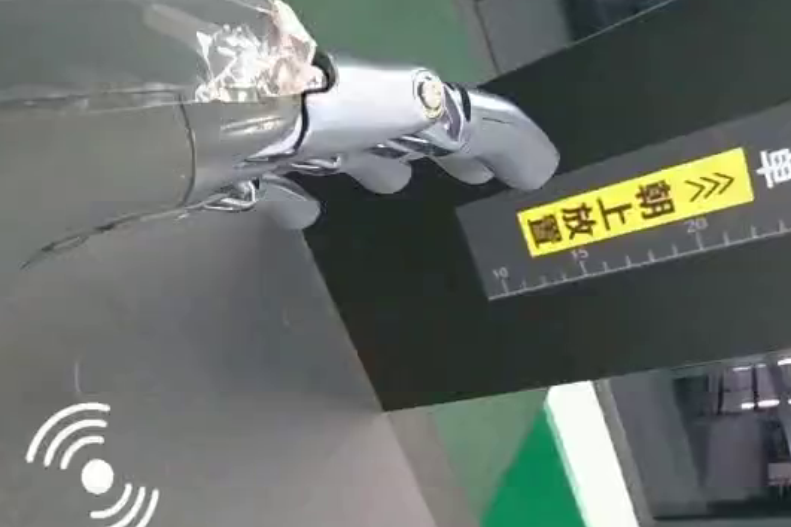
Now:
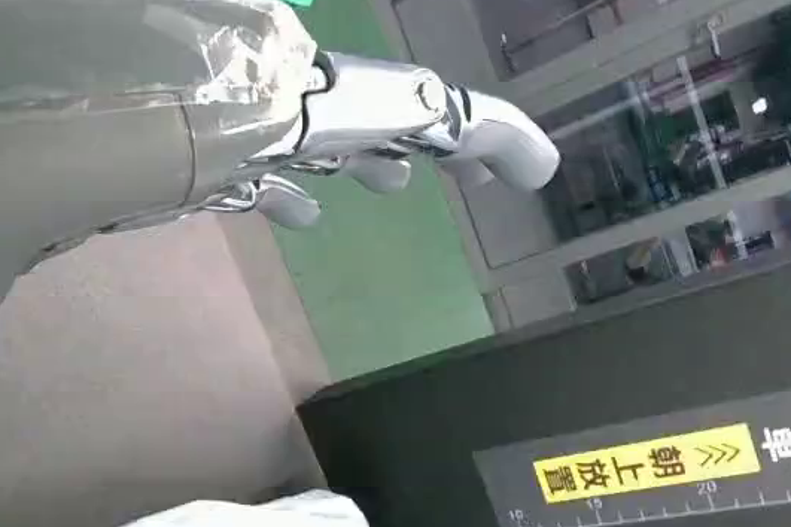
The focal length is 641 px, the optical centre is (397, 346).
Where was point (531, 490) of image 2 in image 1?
[515, 245]
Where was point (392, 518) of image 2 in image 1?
[378, 289]
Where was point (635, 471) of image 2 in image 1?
[622, 213]
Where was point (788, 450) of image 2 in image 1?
[785, 173]
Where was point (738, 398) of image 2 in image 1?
[734, 117]
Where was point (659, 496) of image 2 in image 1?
[645, 239]
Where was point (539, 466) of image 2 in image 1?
[524, 217]
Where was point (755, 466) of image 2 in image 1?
[749, 195]
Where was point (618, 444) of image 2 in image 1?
[606, 184]
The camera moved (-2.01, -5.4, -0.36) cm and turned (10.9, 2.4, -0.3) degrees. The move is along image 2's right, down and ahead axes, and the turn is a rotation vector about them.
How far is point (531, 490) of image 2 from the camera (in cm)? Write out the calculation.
In image 1: (515, 245)
Lens distortion: small
Without the rotation = (515, 245) rotated by (-10.9, -2.4, 0.3) degrees = (486, 369)
Parallax in y = 369 - 490 = -121 px
Pixels from centre = 369 - 346 = 23 px
Depth = (focal length × move down - pixels from centre × move ahead) / parallax = (641 × (-5.4) - 23 × (-0.36)) / (-121) = (-3461.4 - (-8.28)) / (-121) = -3453.12 / (-121) = 28.5 cm
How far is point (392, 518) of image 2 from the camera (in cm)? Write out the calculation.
In image 1: (378, 289)
Lens distortion: small
Without the rotation = (378, 289) rotated by (-10.9, -2.4, 0.3) degrees = (351, 411)
Parallax in y = 411 - 518 = -107 px
Pixels from centre = 411 - 346 = 65 px
Depth = (focal length × move down - pixels from centre × move ahead) / parallax = (641 × (-5.4) - 65 × (-0.36)) / (-107) = (-3461.4 - (-23.4)) / (-107) = -3438 / (-107) = 32.1 cm
